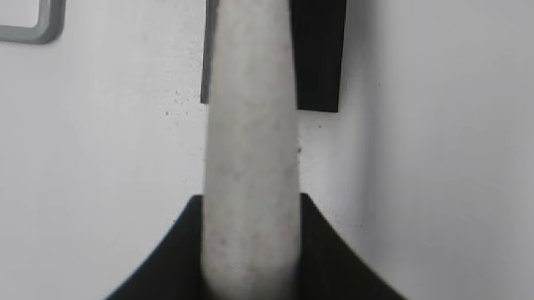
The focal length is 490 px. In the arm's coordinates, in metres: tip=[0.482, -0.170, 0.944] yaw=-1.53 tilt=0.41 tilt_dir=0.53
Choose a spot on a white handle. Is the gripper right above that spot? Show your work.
White handle: at (250, 150)
Where the gripper would land: (251, 232)
Error right in the image ~ 0.007 m
Error up in the image ~ 0.025 m
Image right, in the arm's axes = (cos(yaw), sin(yaw)) = (cos(-1.53), sin(-1.53)) = (0.041, -0.999)
Image up, in the arm's axes = (-sin(yaw), cos(yaw)) = (0.999, 0.041)
Move = error right * image right + error up * image up = 0.007 * (0.041, -0.999) + 0.025 * (0.999, 0.041) = (0.025, -0.006) m
Target = tip + move = (0.482, -0.170) + (0.025, -0.006) = (0.507, -0.176) m
Distance to move = sqrt(0.025**2 + (-0.006)**2) = 0.026 m
Lined up (within 0.02 m)? 0.026 >= 0.02, so no
